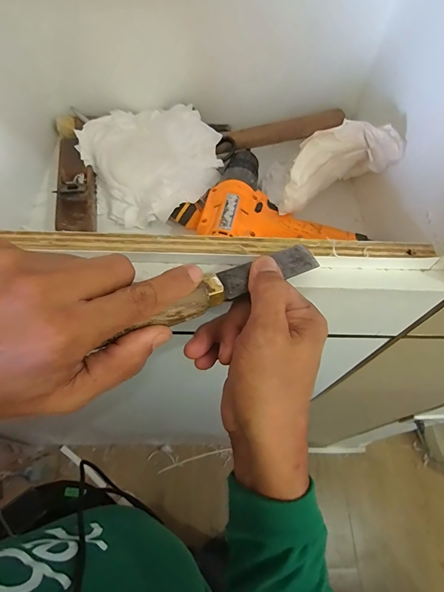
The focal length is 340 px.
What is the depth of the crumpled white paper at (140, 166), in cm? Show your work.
Opposite edges: (83, 164), (222, 164)
True size ≈ 17.2 cm
Apparent size = 222 − 83 = 139 px
Depth = focal length × true size ÷ apparent size = 340 × 17.2 ÷ 139 = 42.1 cm
